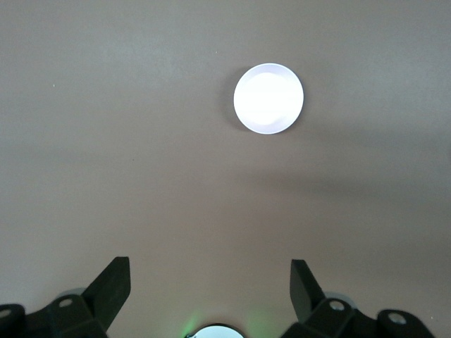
(1) How big is the sideways gap from the hand to the white bowl @ x=268, y=98, and which way? Report lengths in m. A rough figure will do.
Solution: 0.08 to the right
(2) So how far away from us is the white bowl @ x=268, y=98 in this picture? Report lengths in m. A rough figure will do.
Solution: 0.49
(3) Which direction along the image's vertical axis must the gripper shift to point at the white bowl @ x=268, y=98?
Solution: up
